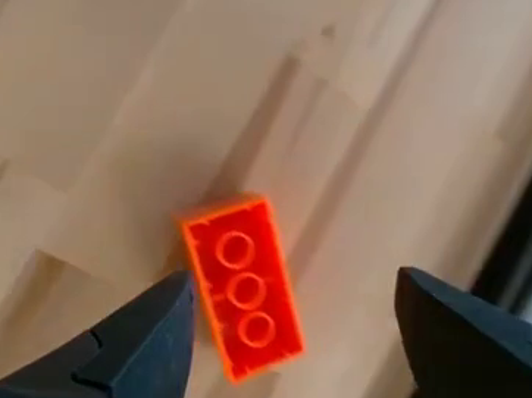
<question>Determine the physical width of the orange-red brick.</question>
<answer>~3.3 cm</answer>
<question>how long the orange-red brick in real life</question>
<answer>~6.6 cm</answer>
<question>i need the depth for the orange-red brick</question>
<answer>~17.4 cm</answer>
